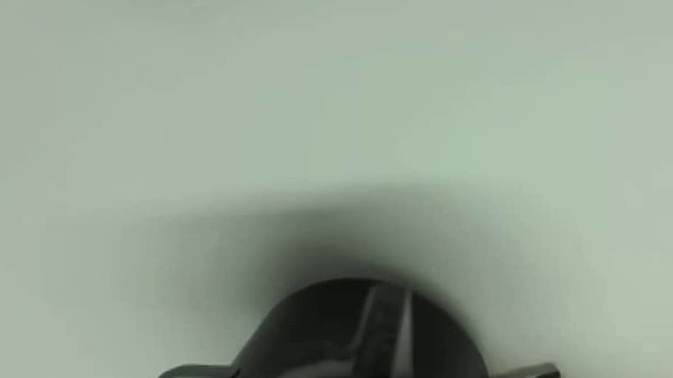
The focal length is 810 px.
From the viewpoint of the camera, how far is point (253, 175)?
13.47 inches

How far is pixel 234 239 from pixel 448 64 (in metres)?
0.123

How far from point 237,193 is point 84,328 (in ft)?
0.369

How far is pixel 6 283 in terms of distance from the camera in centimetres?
40.1

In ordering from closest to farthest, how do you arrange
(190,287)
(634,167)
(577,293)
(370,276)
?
(634,167)
(577,293)
(370,276)
(190,287)

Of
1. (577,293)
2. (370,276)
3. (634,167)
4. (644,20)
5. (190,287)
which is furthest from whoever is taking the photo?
(190,287)

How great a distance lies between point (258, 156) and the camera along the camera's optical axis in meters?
0.338

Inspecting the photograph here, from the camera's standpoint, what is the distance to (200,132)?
0.340 metres

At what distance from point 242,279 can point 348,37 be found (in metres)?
0.122

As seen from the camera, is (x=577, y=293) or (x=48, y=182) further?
(x=48, y=182)

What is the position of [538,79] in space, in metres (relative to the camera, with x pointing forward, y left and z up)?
(0.292, -0.074, 0.041)

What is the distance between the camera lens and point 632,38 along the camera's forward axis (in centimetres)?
27.7

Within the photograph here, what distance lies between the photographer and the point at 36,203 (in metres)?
0.377

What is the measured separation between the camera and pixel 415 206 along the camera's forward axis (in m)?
0.328

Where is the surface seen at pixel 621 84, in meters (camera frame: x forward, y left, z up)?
(0.285, -0.103, 0.038)

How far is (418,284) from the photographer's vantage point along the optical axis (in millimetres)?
344

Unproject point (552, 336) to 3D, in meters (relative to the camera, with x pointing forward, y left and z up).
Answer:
(0.338, -0.092, -0.063)

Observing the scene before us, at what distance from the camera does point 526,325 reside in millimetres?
339

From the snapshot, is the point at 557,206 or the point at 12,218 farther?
the point at 12,218

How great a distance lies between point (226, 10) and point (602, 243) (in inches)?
6.69

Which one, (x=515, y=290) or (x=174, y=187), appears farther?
(x=174, y=187)

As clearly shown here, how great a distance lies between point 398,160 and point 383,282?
0.178 feet

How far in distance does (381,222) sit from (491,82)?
76 mm
